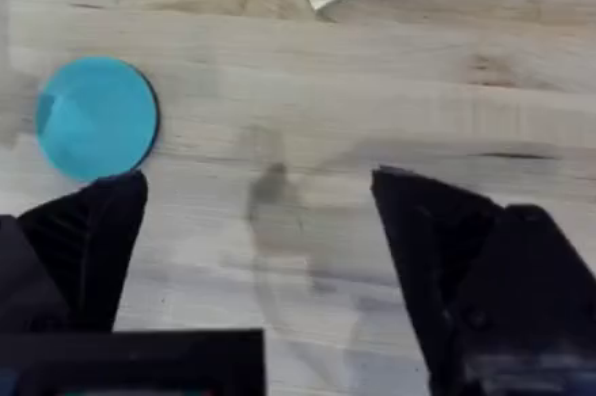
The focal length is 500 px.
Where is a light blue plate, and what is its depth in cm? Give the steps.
Location: (97, 113)
Edge pixels: (37, 119), (158, 119)
Size in the image = 158 − 37 = 121 px
Actual size ≈ 11.6 cm
Depth = focal length × actual size / size in the image = 500 × 11.6 / 121 = 47.9 cm
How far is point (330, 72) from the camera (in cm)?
44.0
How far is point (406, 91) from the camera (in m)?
0.432
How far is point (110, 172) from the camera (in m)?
0.454
